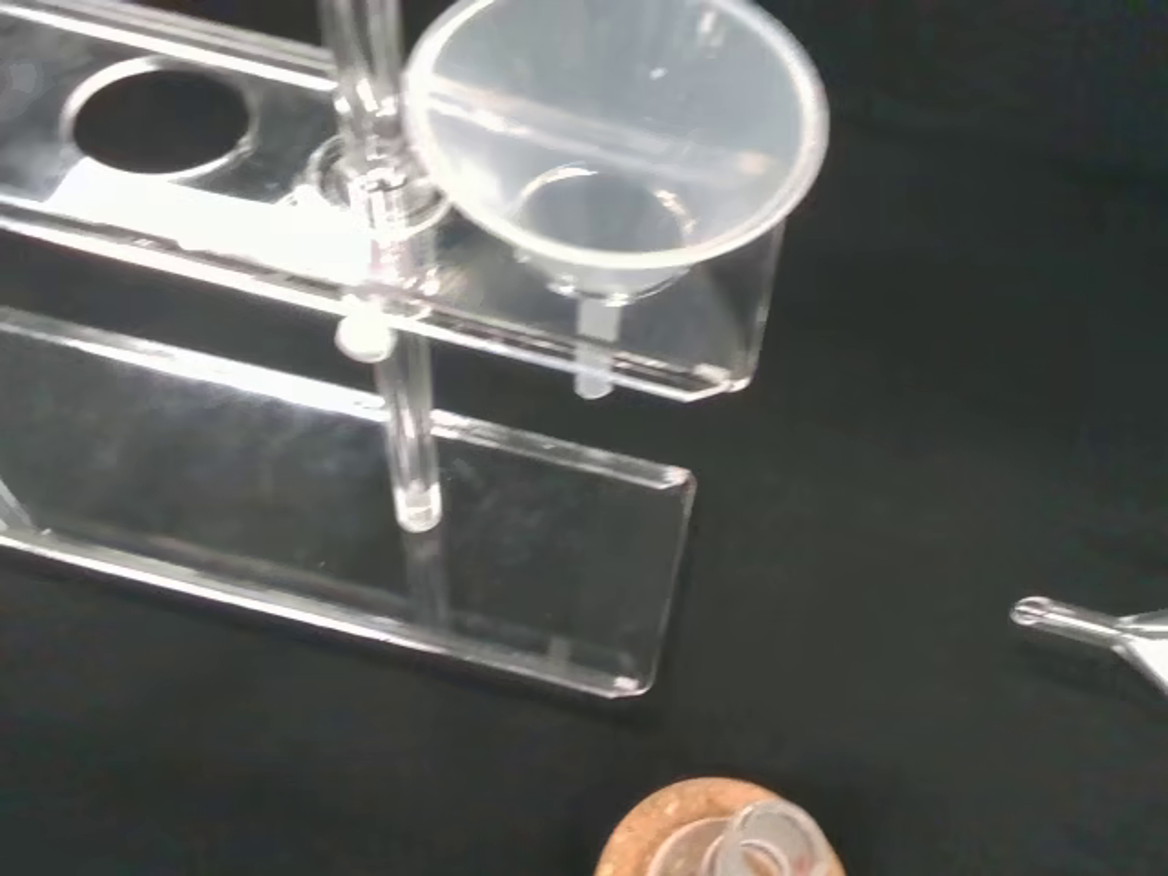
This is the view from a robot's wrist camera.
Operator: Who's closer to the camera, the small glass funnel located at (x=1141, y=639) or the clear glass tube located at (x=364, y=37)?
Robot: The clear glass tube
